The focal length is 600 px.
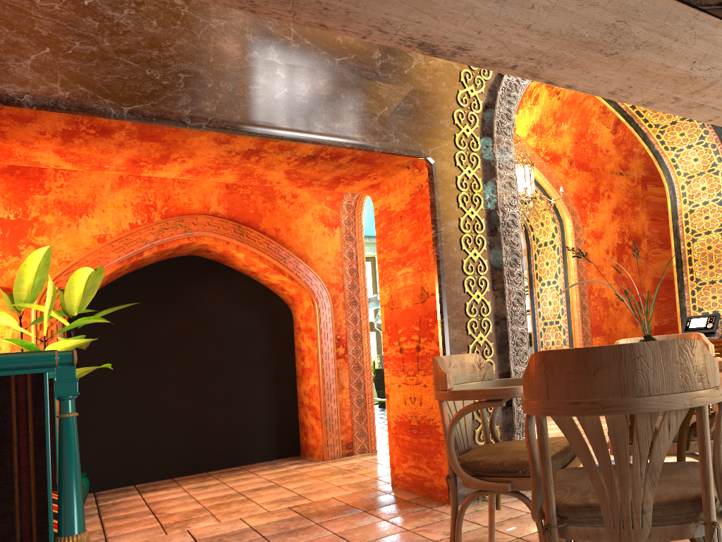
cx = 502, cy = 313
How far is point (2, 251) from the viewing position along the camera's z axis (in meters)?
5.64

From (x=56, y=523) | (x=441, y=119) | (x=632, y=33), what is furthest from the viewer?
(x=441, y=119)

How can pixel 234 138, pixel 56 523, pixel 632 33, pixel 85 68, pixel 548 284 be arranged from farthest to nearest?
1. pixel 548 284
2. pixel 234 138
3. pixel 85 68
4. pixel 56 523
5. pixel 632 33

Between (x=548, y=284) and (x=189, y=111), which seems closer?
(x=189, y=111)

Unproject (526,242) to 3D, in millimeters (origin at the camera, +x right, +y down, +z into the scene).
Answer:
(347, -1287, 10793)

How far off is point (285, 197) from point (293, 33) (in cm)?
332

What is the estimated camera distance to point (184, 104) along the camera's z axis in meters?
3.73

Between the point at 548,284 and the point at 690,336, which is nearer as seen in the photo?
the point at 690,336

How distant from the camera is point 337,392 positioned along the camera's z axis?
737 cm

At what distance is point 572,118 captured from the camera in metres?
9.84

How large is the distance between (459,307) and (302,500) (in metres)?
2.23

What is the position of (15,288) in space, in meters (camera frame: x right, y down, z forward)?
(-4.34, -0.22, 5.31)

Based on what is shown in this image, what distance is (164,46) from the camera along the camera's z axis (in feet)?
12.1

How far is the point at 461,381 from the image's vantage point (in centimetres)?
335

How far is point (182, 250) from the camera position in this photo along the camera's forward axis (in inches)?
270

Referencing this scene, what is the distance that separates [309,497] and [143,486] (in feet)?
8.48

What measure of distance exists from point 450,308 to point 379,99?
5.48ft

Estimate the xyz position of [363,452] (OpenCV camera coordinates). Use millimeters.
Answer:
(-1752, 1725, 7518)

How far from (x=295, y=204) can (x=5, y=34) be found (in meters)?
4.06

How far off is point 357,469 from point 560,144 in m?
6.16

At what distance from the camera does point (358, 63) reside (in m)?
4.45

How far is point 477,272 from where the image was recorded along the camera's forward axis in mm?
4920

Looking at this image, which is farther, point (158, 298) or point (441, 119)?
point (158, 298)
